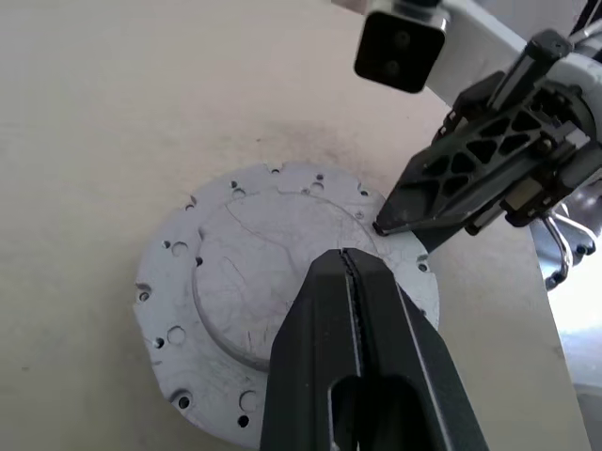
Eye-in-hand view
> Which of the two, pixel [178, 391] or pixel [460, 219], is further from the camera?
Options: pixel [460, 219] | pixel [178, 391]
pixel [460, 219]
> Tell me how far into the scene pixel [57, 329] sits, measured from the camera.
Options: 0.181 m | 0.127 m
0.127 m
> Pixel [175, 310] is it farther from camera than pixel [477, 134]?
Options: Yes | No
No
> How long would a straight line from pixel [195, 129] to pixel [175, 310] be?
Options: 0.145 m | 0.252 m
0.145 m
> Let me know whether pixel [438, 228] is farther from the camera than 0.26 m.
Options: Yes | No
No
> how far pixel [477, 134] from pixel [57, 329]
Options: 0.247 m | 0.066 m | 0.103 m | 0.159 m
0.159 m
